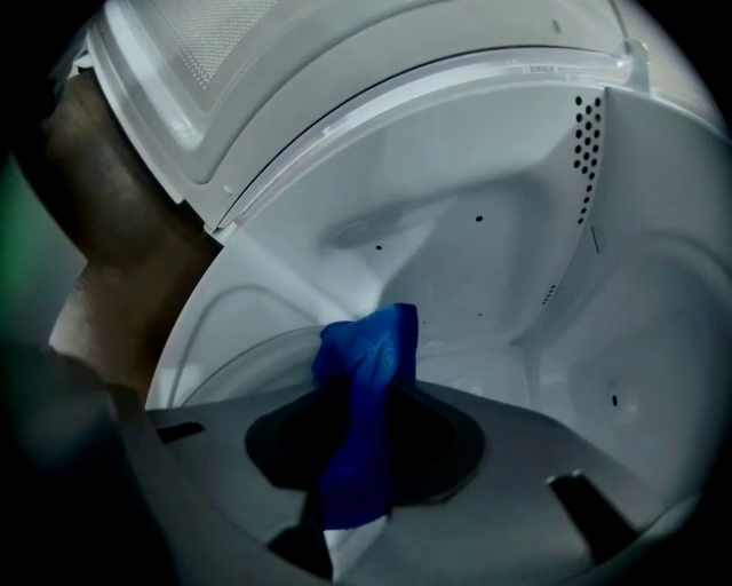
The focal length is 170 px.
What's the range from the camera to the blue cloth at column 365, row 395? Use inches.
3.8 inches
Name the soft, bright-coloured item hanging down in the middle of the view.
A blue cloth
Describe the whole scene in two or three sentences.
A wrist or hand-held camera looks into a white, curved appliance interior that resembles a dryer drum, with small dark holes in its walls. A grey gripper with dark openings fills the bottom of the view, and a blue cloth is in front of it. An open white door or panel is at the upper left, next to a brown area, and the corners of the picture are dark.
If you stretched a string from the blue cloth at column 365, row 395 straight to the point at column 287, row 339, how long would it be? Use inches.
2.3 inches
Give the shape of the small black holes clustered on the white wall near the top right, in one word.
Round
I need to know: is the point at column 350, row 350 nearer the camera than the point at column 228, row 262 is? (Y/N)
N
